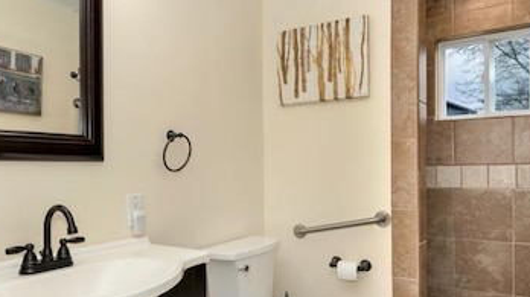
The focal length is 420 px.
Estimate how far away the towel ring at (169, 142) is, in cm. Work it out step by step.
Opposite edges: (174, 130), (174, 173)
Real size ≈ 18.4 cm
Size in pixels = 173 - 130 = 43 px
Distance from the camera = focal length · real size / size in pixels = 420 · 18.4 / 43 = 179.7 cm
